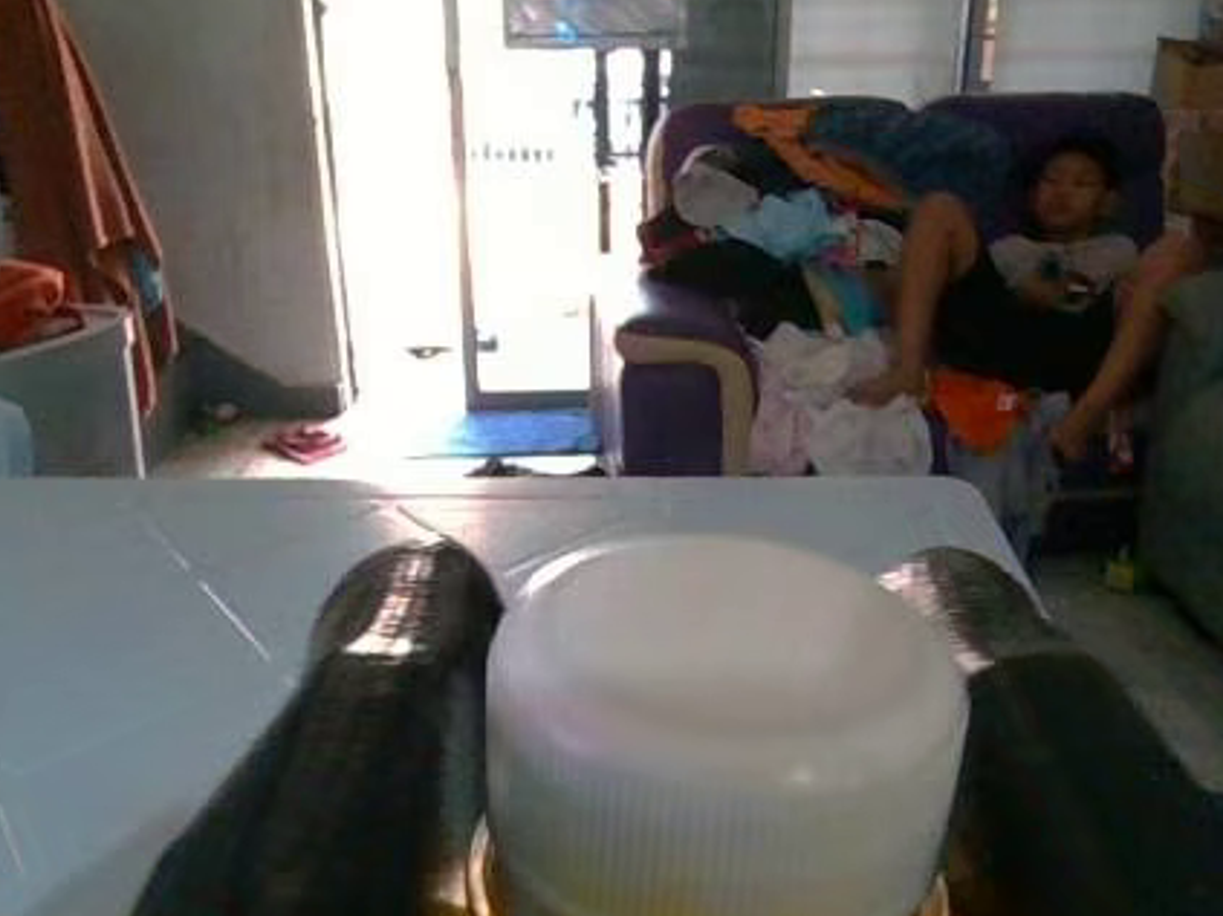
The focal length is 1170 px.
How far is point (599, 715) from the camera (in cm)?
6.4
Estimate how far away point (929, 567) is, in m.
0.088
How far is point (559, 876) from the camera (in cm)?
6.4
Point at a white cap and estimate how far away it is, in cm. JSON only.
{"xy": [730, 720], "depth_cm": 6.3}
